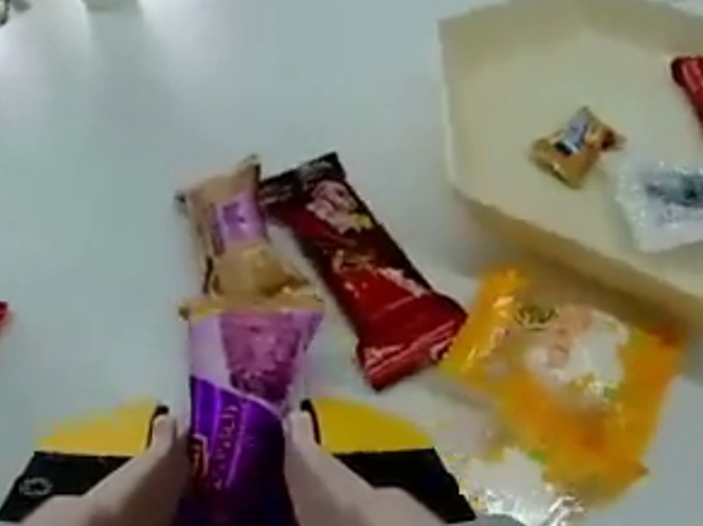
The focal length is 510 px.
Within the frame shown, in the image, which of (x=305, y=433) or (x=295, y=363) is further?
(x=295, y=363)

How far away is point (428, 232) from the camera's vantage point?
0.20 m

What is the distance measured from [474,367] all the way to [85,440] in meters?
0.10

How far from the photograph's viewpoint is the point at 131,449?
0.270 feet

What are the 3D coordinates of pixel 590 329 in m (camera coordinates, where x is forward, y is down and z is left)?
(0.146, 0.023, -0.074)

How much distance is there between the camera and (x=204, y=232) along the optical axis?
0.18m

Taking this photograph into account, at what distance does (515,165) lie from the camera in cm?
20.4

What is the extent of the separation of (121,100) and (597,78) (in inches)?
10.91

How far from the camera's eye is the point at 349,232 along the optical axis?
181 mm

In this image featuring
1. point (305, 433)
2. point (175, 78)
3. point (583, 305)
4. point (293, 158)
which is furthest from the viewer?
point (175, 78)

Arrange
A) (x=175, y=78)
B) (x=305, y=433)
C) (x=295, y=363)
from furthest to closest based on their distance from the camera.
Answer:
(x=175, y=78) → (x=295, y=363) → (x=305, y=433)

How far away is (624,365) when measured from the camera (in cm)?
13.7

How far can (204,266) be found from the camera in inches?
6.91

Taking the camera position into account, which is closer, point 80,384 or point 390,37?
point 80,384

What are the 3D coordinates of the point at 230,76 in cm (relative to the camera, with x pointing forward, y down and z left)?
(27.9, -11.0, 6.9)

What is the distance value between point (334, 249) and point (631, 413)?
11.4 cm

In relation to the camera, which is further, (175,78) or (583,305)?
(175,78)

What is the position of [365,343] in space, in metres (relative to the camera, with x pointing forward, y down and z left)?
(0.161, 0.026, -0.005)

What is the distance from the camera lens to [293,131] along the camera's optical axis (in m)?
0.24

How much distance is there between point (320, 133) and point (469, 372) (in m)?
0.14

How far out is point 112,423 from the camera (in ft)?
0.30

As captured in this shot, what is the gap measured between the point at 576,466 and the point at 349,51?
24.7 cm

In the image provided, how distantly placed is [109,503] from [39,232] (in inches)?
7.59
